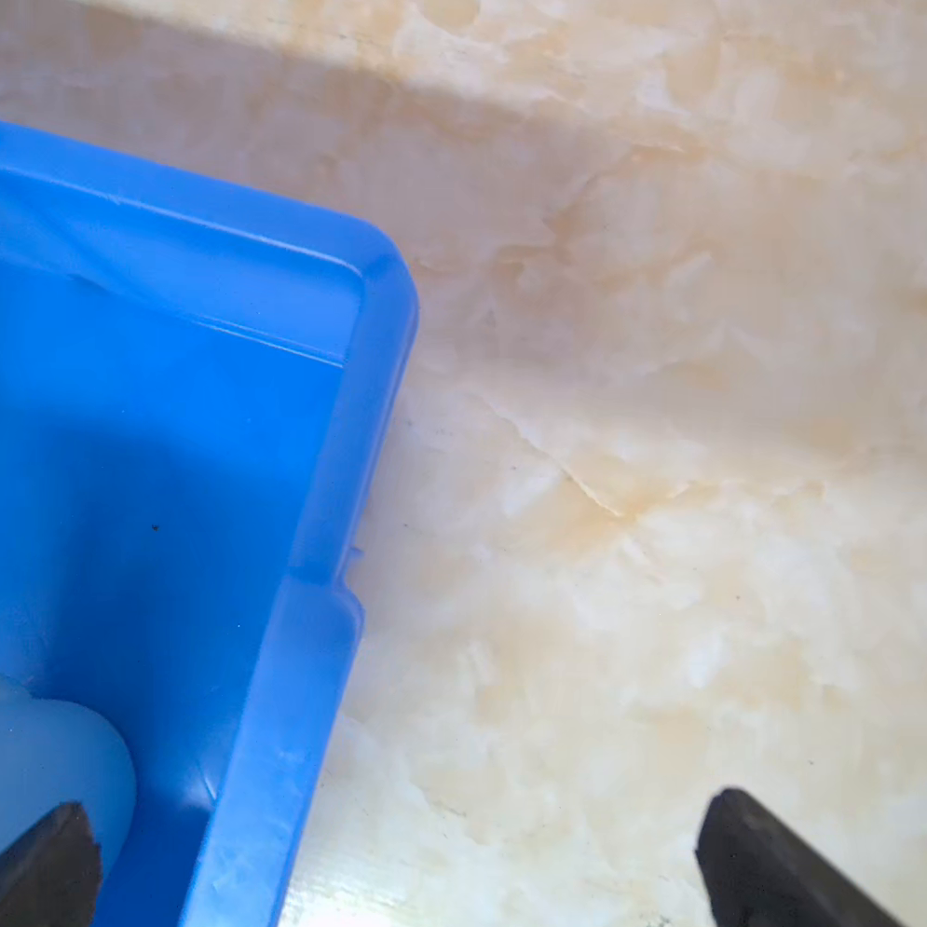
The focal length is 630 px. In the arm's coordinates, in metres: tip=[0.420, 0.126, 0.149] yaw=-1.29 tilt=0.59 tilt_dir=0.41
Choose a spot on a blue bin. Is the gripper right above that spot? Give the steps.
Blue bin: pixel (154, 330)
Where the gripper would land: (425, 667)
Offset right in the image ≈ -0.103 m
Offset up in the image ≈ 0.119 m
Image right, in the arm's axes = (cos(yaw), sin(yaw)) = (cos(-1.29), sin(-1.29)) = (0.277, -0.961)
Image up, in the arm's axes = (-sin(yaw), cos(yaw)) = (0.961, 0.277)
Move = offset right × image right + offset up × image up = -0.103 × (0.277, -0.961) + 0.119 × (0.961, 0.277) = (0.086, 0.132) m
Goal = tip + move = (0.420, 0.126) + (0.086, 0.132) = (0.506, 0.258) m
Distance to move = √(0.086² + 0.132²) = 0.158 m
Lined up (within 0.02 m)? 0.158 ≥ 0.02, so no
